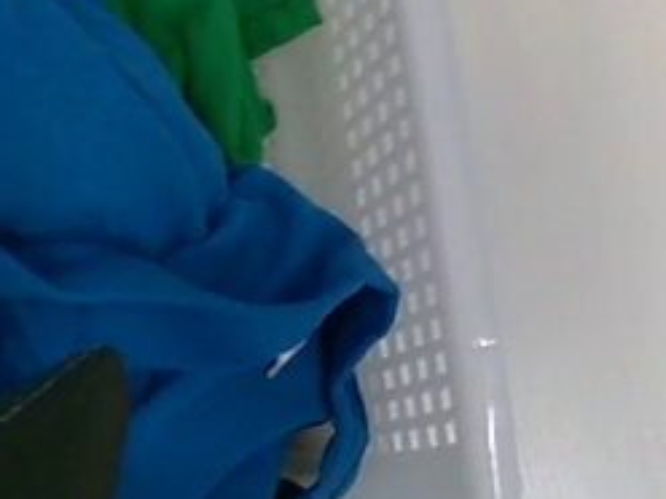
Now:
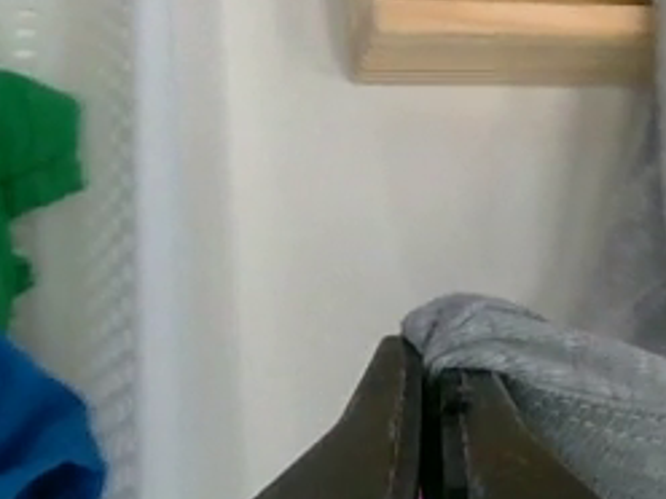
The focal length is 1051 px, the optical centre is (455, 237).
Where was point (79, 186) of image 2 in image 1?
[317, 21]
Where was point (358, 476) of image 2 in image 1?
on the gripper
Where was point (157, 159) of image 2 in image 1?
out of view
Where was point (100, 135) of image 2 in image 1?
out of view
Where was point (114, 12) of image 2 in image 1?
out of view
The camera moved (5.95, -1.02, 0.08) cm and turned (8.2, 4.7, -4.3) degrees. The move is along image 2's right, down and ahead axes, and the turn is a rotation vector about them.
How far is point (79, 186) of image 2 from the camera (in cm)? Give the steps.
In image 1: (317, 21)
Lens distortion: small
Corrected for the turn = (317, 21) rotated by (-8.2, -4.7, 4.3) degrees = (243, 160)
Shift in x = 243 − 79 = 164 px
Pixels from centre = 243 − 455 = -212 px
Depth = (focal length × move right − pixels from centre × move ahead) ÷ shift = (1051 × 5.95 − (-212) × 0.08) ÷ 164 = (6253.45 − (-16.96)) ÷ 164 = 6270.41 ÷ 164 = 38.2 cm
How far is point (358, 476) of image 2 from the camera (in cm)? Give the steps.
In image 1: it moves with the camera, so can't triangulate
Estimated depth ≈ 9.4 cm
